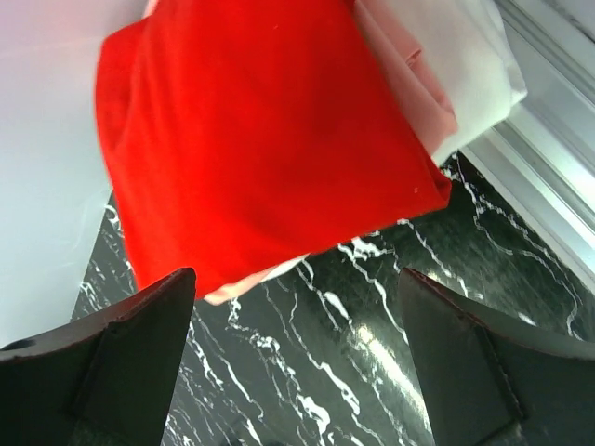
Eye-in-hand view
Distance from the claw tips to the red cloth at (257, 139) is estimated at 0.064 metres.
